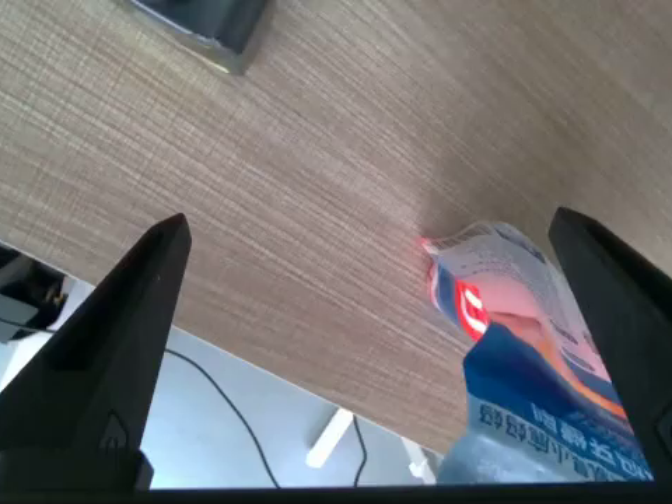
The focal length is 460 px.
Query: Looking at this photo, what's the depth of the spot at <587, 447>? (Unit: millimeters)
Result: roughly 149 mm
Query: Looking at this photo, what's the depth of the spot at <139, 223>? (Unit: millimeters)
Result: roughly 244 mm
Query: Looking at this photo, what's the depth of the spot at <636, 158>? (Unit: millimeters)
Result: roughly 293 mm
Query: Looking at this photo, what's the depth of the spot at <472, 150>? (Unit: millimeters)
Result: roughly 269 mm
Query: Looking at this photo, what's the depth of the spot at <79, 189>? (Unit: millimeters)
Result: roughly 234 mm
